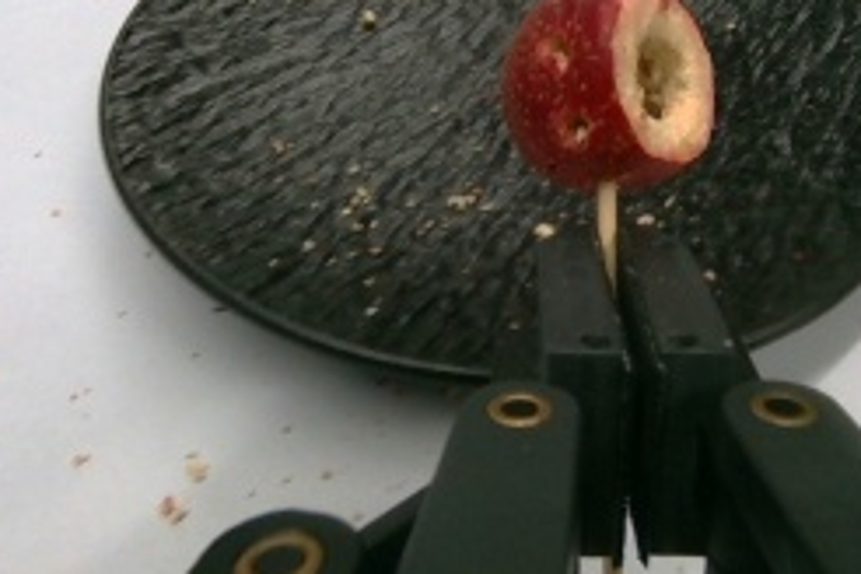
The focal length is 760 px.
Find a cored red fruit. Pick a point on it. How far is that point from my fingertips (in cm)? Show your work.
Where the fingertips would meet: pixel (594, 295), depth ≈ 11.4 cm
Cored red fruit: pixel (607, 75), depth ≈ 8.0 cm
Ahead = object depth − fingertip depth = 8.0 − 11.4 = -3.4 cm
Right of the fingertips ≈ -0.1 cm
Down from the fingertips ≈ -2.5 cm
Total distance = √(ahead² + right² + down²) = √((-3.4)² + (-0.1)² + (-2.5)²) = 4.2 cm
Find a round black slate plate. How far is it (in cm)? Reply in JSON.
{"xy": [330, 187], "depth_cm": 17.7}
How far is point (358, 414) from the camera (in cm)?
15.4
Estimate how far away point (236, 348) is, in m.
0.16
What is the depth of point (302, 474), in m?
0.14
